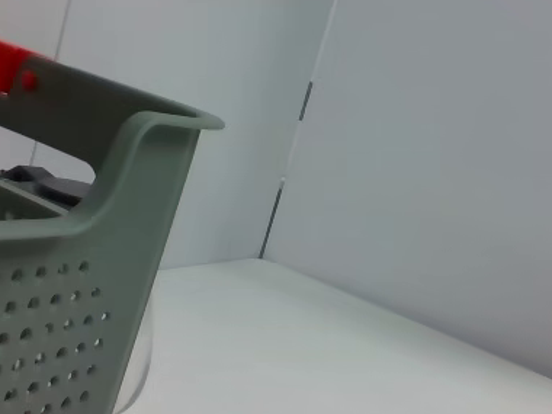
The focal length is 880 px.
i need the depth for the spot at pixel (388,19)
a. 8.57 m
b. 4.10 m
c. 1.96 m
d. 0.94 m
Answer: d.
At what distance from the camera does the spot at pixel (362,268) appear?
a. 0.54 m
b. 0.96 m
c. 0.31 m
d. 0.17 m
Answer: b.
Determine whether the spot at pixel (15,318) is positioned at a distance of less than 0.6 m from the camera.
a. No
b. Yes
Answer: b.
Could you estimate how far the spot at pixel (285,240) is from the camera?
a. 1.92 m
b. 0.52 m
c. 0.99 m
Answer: c.
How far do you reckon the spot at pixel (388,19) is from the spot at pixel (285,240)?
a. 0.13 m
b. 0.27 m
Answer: b.
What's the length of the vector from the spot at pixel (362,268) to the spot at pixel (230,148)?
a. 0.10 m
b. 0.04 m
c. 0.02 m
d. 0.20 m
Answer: d.
